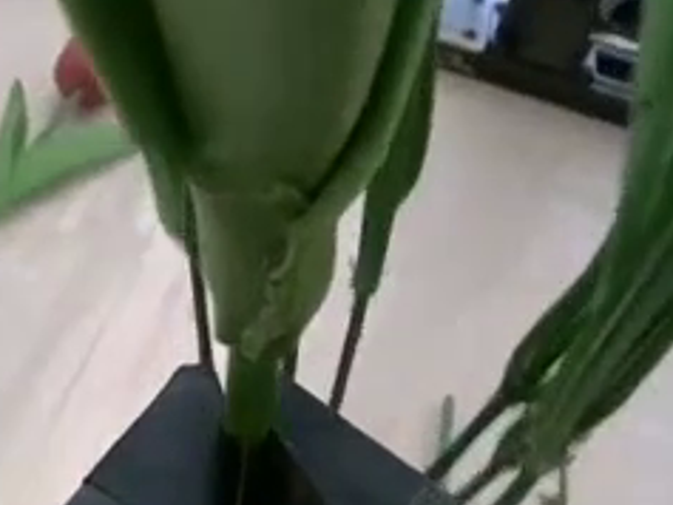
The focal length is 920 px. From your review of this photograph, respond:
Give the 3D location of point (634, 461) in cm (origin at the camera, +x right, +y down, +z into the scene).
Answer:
(11.3, 8.2, 38.9)

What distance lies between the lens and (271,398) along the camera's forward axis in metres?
0.093

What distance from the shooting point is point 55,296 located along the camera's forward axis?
355 millimetres

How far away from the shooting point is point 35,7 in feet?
1.669

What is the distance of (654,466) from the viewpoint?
389 mm

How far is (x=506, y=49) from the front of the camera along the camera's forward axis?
58.4 cm

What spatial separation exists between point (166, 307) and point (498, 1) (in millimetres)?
347

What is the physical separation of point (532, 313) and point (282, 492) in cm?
36.5

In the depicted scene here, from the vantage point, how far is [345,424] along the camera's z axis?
9.0cm

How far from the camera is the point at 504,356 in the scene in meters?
0.410

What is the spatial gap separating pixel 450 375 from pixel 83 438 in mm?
155

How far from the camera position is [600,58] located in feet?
1.912

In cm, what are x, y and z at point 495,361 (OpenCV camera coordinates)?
(6.4, 4.6, 40.5)

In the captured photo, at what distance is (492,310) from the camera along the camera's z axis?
1.412 ft

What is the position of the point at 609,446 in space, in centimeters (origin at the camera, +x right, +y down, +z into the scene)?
(10.4, 7.7, 38.9)
